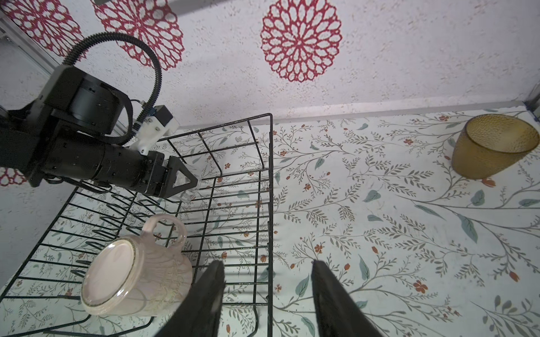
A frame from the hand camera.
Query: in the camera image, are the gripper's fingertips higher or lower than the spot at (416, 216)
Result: lower
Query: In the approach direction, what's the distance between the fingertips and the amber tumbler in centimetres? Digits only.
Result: 20.2
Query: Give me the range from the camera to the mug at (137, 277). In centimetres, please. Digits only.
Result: 22.6
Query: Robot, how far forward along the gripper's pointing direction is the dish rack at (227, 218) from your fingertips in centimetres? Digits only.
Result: 24.5
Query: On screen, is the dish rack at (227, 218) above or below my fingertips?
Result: above
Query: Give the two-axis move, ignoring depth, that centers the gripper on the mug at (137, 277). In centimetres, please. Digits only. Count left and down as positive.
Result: (15.5, 12.9)
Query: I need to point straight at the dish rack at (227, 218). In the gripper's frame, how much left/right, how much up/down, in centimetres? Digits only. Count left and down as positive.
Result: (8.1, 18.7)
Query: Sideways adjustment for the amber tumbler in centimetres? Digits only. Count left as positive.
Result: -33.0
